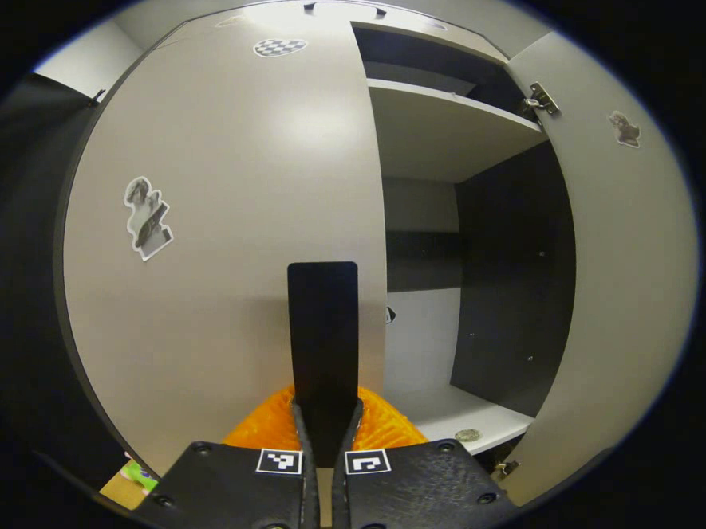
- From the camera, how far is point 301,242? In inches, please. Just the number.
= 5.8
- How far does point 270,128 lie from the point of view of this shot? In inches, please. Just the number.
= 5.6
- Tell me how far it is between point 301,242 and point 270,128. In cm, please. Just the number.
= 9.3
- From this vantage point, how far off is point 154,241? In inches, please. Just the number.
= 4.9
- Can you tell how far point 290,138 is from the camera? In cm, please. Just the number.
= 14.7
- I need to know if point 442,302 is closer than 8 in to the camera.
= no
